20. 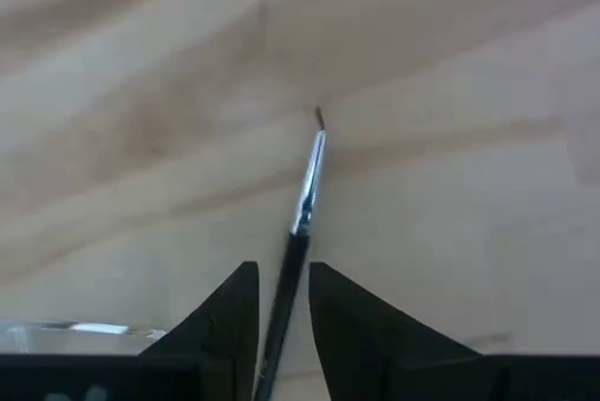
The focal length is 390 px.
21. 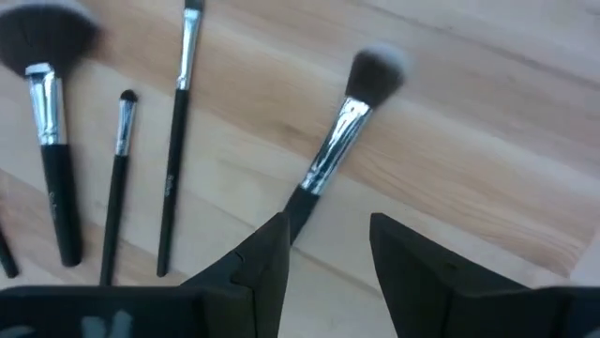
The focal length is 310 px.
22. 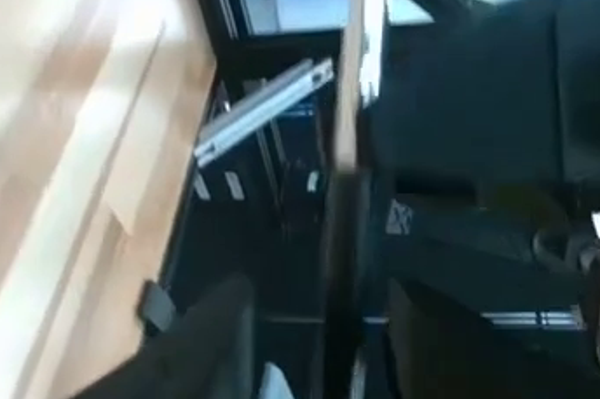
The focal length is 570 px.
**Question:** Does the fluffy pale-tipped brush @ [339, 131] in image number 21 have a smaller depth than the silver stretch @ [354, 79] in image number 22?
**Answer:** no

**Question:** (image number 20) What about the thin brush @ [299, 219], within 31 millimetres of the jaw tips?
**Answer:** yes

